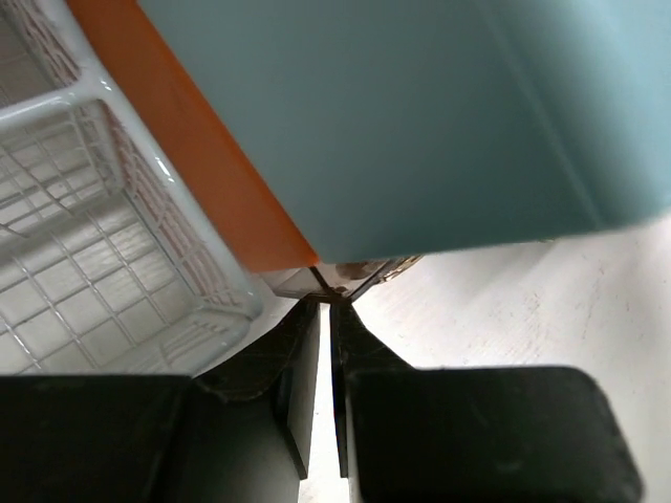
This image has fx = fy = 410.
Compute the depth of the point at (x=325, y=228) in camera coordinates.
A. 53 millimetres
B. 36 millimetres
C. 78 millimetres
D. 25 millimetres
C.

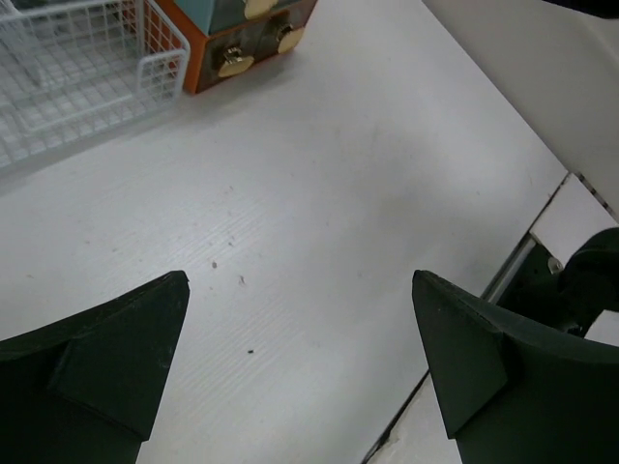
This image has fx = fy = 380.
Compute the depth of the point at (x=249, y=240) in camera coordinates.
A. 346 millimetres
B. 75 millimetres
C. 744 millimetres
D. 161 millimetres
A.

